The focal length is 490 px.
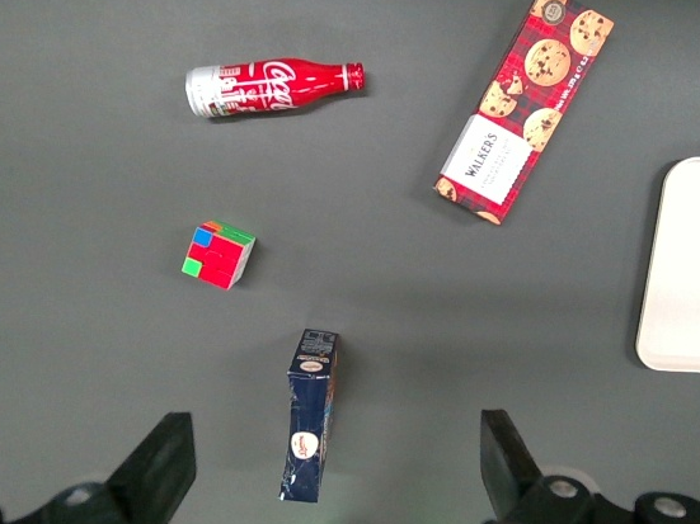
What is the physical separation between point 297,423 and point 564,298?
1.111 ft

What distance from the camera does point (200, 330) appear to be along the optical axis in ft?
1.976

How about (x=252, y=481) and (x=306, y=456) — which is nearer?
(x=306, y=456)

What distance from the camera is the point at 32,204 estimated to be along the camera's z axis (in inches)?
22.64

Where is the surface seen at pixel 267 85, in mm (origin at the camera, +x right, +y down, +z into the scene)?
(-85, -182, 507)

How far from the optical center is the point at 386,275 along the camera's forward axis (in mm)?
579

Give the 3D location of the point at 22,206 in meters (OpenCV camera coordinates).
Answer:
(-0.375, -0.064, 0.576)

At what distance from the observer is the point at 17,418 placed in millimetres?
635

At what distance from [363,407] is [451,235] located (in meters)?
0.241

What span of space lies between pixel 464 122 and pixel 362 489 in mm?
476

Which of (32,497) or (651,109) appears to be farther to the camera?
(32,497)

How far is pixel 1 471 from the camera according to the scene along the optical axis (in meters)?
0.652

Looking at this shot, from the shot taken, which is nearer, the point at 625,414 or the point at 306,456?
the point at 306,456

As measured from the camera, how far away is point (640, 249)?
55.7cm

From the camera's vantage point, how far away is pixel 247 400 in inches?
24.48

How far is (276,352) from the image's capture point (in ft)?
1.989

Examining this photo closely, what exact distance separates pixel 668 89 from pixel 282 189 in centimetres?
43.9

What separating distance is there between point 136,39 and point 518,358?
56.6 cm

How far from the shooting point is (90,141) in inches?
21.90

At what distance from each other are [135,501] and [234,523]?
24.62 inches

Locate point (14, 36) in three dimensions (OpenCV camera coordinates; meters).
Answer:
(-0.358, -0.242, 0.535)
